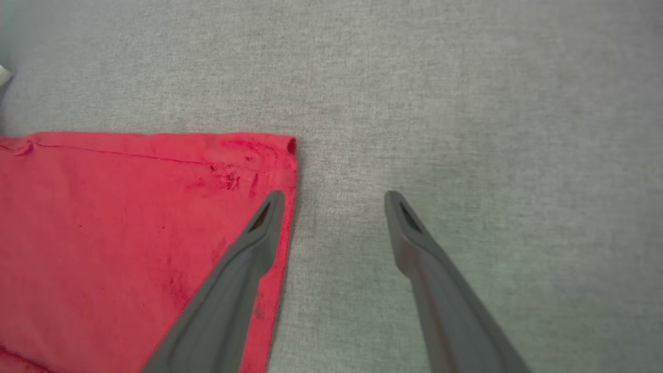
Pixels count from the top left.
Give me the range from the camera to pixel (120, 266).
141 mm
Estimate how far from the lens pixel (588, 116) is.
109 mm
farther from camera: pixel (224, 242) or pixel (88, 176)?
Pixel (88, 176)
Would you say pixel (463, 264) lies more than 250 mm from where the camera is?
No
What distance is pixel (484, 148) from the camera at?
115 mm
How far off is pixel (562, 43) from whoever took this picture?
118 mm
Distance from pixel (562, 43) to pixel (224, 242)?
194 mm
